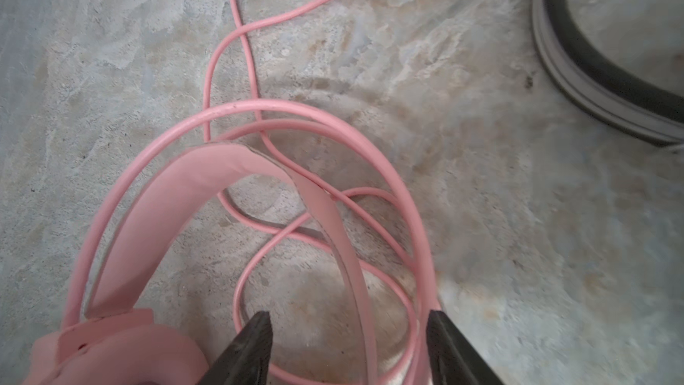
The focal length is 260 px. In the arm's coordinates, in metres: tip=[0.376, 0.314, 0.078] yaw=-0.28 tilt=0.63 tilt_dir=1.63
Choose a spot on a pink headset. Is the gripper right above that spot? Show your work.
Pink headset: at (110, 351)
Spot straight below the gripper: (368, 282)
Offset right in the picture ≈ -0.104 m
Offset up in the picture ≈ -0.017 m
Picture right, in the arm's axes = (cos(yaw), sin(yaw)) = (cos(-0.28), sin(-0.28)) = (0.961, -0.276)
Picture up, in the arm's axes = (-sin(yaw), cos(yaw)) = (0.276, 0.961)
Move = offset right · picture right + offset up · picture up = -0.104 · (0.961, -0.276) + (-0.017) · (0.276, 0.961) = (-0.105, 0.012) m
Goal = tip + move = (0.376, 0.314) + (-0.105, 0.012) = (0.271, 0.326) m
Distance to move = √((-0.105)² + 0.012²) = 0.106 m
Lined up (within 0.02 m)? 0.106 ≥ 0.02, so no
